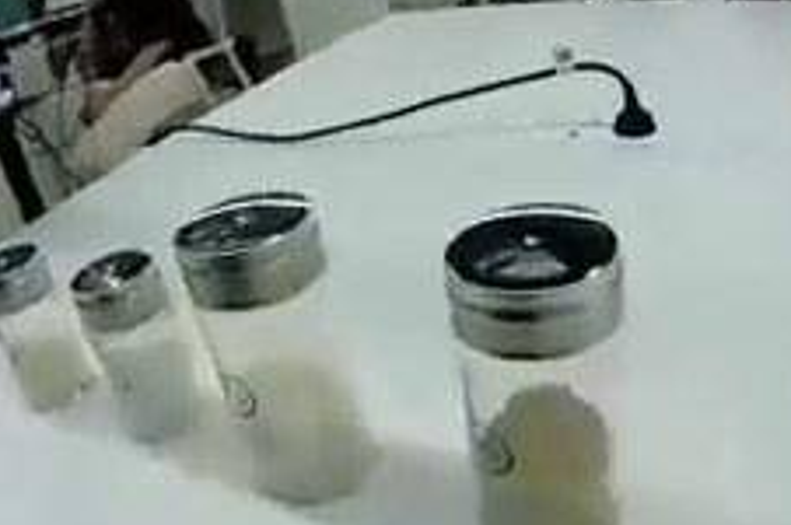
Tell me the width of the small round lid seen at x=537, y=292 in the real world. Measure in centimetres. 4.9 cm
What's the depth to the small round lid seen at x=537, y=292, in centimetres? 19.3 cm
